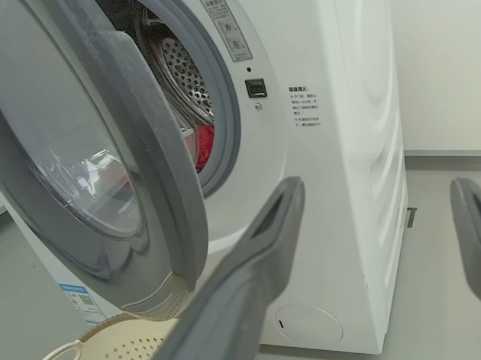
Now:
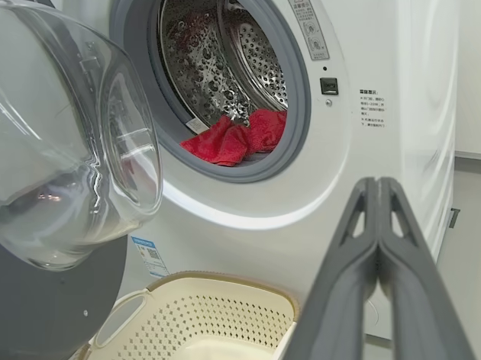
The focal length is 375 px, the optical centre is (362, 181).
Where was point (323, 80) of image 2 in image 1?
[249, 82]
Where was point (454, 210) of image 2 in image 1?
[410, 209]
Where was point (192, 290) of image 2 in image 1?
[133, 334]
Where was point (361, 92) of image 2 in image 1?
[291, 90]
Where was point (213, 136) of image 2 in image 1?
hidden
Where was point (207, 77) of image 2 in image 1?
hidden
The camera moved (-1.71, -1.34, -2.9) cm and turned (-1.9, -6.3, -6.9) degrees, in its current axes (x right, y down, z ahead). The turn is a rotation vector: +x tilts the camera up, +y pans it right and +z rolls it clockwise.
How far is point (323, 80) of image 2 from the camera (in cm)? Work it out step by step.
Same point in image 1: (249, 82)
Lens distortion: small
With the camera's turn undone = (249, 82) rotated by (1.9, 6.3, 6.9) degrees = (305, 61)
Disparity in y = 61 − 80 = -19 px
Pixels from centre = 61 − 181 = -120 px
Depth = (focal length × move down − pixels from centre × move ahead) ÷ disparity = (375 × (-1.34) − (-120) × (-2.9)) ÷ (-19) = (-502.5 − 348) ÷ (-19) = -850.5 ÷ (-19) = 44.8 cm
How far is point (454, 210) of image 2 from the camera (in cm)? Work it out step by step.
Same point in image 1: (410, 209)
Lens distortion: small
With the camera's turn undone = (410, 209) rotated by (1.9, 6.3, 6.9) degrees = (449, 205)
Disparity in x = 449 − 454 = -5 px, too small to triangulate
Estimated depth ≈ 96.1 cm
